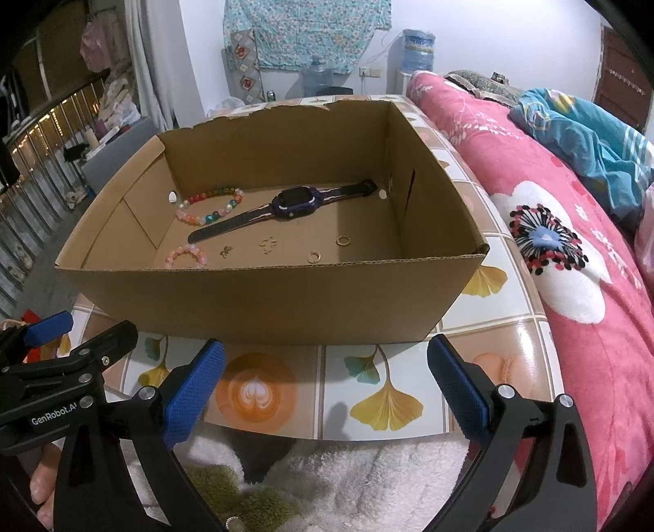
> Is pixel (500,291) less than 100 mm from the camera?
No.
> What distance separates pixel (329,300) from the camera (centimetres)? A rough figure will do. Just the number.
12
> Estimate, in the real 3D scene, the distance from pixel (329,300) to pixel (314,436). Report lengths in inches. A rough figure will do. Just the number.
4
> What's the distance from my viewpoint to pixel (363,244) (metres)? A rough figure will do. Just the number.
0.25
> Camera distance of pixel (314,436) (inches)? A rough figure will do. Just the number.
6
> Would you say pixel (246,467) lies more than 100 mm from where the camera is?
Yes.
